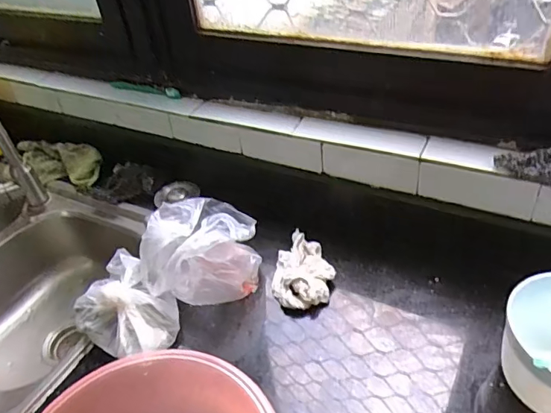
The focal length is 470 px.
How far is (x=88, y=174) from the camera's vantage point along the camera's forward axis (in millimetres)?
1002

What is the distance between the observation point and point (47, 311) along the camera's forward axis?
0.966 m

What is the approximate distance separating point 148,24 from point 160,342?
55.4 cm

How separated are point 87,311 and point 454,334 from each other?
49.6 cm

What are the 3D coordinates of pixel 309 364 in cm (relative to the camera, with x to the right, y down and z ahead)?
(4.5, 20.6, 61.6)

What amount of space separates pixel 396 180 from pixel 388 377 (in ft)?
0.927

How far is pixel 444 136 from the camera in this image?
27.59 inches

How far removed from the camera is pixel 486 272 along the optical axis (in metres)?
0.663

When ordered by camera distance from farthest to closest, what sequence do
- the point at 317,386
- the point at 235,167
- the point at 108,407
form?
the point at 235,167 > the point at 317,386 > the point at 108,407

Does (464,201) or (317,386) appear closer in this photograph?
(317,386)

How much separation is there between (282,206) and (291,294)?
0.200 metres

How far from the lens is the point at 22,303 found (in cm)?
95.7

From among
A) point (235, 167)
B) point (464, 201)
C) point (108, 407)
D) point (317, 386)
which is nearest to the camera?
point (108, 407)

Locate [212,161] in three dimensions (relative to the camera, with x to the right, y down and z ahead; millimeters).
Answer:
(-116, -84, 878)

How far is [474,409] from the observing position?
1.785 feet

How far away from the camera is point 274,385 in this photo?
1.955 ft

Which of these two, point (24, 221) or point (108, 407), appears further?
point (24, 221)

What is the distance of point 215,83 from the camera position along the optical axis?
0.844 meters

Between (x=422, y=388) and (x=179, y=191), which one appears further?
(x=179, y=191)

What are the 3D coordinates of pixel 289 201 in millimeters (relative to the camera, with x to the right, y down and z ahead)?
(24, -8, 818)

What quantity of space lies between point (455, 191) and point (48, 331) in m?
0.820

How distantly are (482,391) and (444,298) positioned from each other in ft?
0.467

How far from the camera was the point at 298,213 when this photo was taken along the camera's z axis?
809 mm
